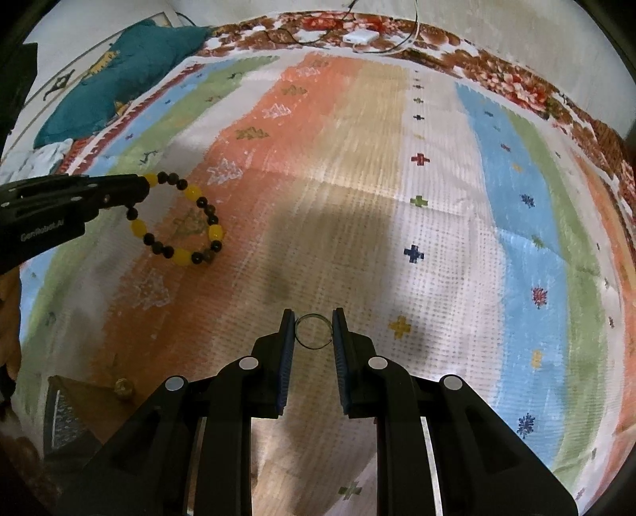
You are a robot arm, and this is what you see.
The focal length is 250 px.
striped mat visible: YES.
